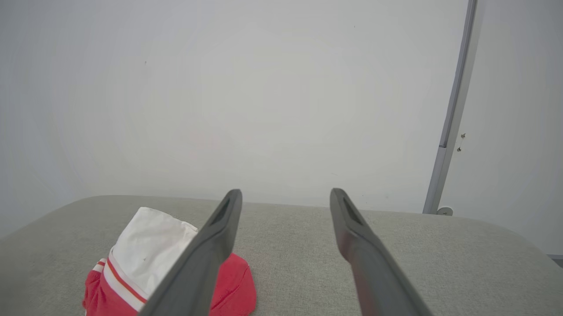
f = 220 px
[request] Which is farther away in this picture, the garment at x=145, y=259 or pixel x=429, y=261?
[reply] pixel x=429, y=261
[request] Answer this for the image: pixel x=518, y=68 closer to the camera than pixel x=484, y=258?
[reply] no
[request] I'm wondering how far pixel x=269, y=218 is from the garment at x=145, y=259. Answer in millimeters. Just the number.
[reply] 232
[request] Which of these two is further from the camera: pixel x=107, y=158, pixel x=519, y=241?
[reply] pixel x=107, y=158
